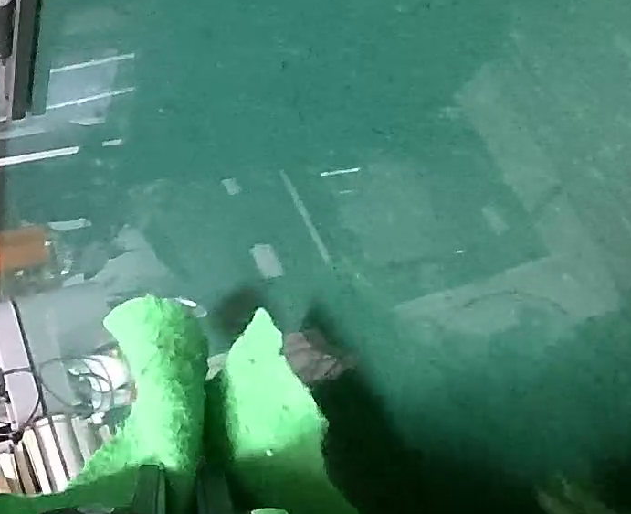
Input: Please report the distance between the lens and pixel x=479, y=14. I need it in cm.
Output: 11.9cm.
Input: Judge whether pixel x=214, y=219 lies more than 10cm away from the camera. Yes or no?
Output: yes
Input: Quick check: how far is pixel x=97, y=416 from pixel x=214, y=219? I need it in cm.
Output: Straight line: 23.8cm.
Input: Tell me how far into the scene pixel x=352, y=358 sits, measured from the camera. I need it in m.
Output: Depth: 0.170m.
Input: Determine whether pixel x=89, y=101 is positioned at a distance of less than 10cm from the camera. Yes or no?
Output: no
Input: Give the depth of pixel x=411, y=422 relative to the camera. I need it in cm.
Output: Approximately 15.5cm.
